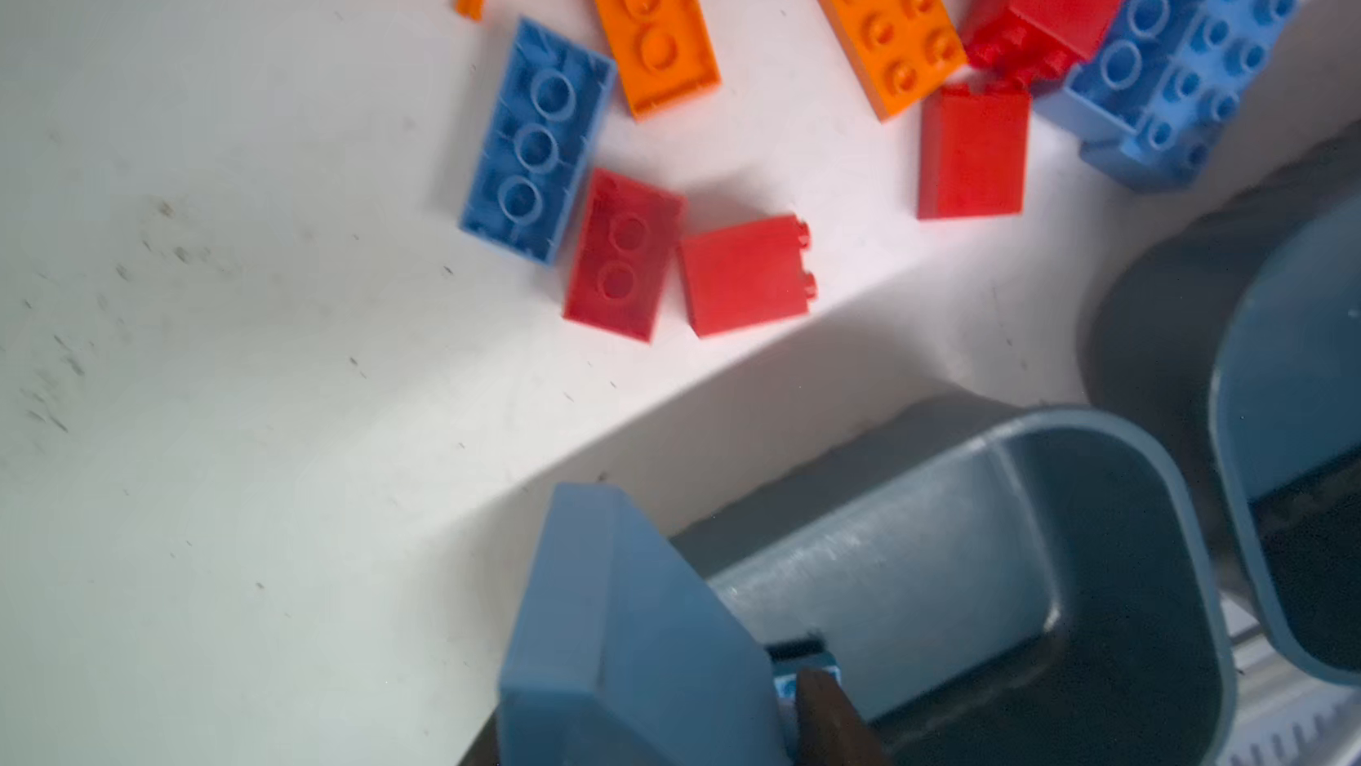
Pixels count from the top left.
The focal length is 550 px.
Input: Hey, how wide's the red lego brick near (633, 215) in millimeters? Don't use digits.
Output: thirty millimetres
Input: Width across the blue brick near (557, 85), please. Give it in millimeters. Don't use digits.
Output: thirty-three millimetres
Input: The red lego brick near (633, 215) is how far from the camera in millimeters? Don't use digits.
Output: one hundred eighty-three millimetres
